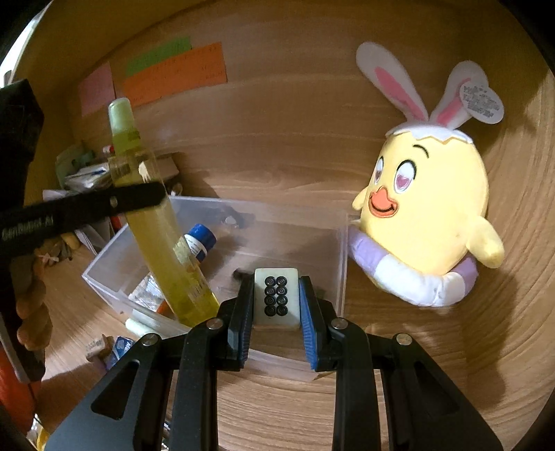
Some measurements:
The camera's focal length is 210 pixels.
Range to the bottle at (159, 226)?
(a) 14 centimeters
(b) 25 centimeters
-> (a) 14 centimeters
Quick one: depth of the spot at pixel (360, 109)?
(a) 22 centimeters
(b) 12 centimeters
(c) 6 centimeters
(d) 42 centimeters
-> (a) 22 centimeters
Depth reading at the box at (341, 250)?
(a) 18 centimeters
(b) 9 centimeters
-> (a) 18 centimeters
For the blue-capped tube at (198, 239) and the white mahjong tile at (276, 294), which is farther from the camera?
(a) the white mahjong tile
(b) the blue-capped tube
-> (b) the blue-capped tube
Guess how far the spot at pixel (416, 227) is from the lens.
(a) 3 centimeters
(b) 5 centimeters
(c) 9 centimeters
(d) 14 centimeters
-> (d) 14 centimeters
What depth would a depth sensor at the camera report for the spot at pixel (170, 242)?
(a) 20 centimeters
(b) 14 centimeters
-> (b) 14 centimeters
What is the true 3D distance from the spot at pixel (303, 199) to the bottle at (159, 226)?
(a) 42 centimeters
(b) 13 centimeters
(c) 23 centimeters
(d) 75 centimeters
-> (c) 23 centimeters
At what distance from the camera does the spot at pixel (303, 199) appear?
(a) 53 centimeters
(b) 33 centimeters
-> (b) 33 centimeters
